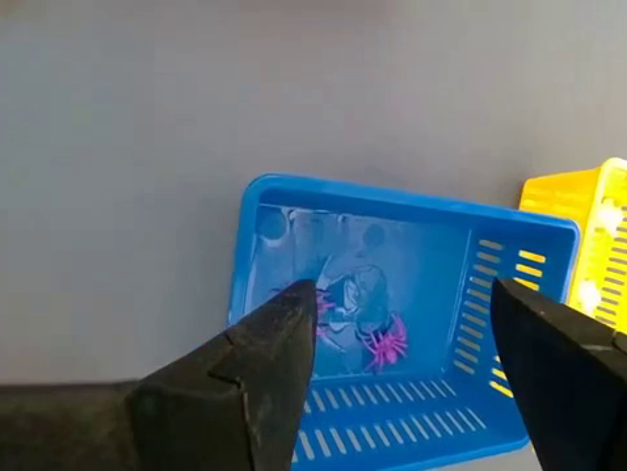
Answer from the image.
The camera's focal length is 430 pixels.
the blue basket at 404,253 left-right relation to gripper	right
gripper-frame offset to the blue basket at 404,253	0.011 m to the right; 0.032 m down; 0.107 m forward
